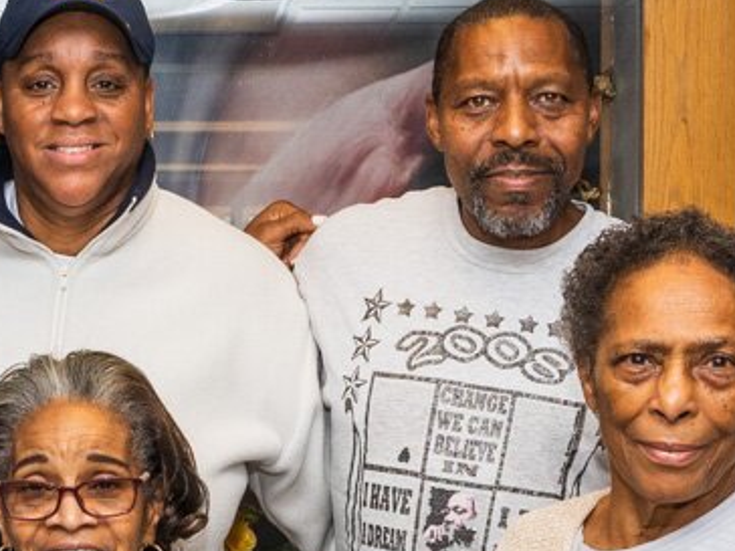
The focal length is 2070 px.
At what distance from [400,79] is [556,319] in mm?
1171

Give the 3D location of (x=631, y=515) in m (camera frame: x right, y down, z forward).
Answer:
(0.26, 0.24, 2.11)

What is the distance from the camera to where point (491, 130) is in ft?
8.81

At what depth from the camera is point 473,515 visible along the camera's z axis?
2.63 meters

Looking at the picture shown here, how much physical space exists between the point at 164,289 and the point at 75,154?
8.4 inches

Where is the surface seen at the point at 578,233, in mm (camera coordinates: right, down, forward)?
(274, -54, 2749)

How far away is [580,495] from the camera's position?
2.44m

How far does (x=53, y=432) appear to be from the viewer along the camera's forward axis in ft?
7.44

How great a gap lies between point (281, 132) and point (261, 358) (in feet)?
3.61

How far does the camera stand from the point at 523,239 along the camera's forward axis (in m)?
2.70

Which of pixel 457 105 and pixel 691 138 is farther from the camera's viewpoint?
pixel 691 138

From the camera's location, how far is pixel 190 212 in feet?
9.33

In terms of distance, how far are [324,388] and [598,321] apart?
0.73 m

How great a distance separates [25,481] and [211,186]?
5.15 ft

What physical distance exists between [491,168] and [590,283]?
1.71 ft

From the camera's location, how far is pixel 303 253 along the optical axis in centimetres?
295

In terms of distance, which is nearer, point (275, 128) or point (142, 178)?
point (142, 178)

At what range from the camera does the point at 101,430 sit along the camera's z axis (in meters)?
2.27

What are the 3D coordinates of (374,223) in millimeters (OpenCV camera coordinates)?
(8, -72, 2889)

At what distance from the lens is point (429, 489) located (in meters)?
2.65
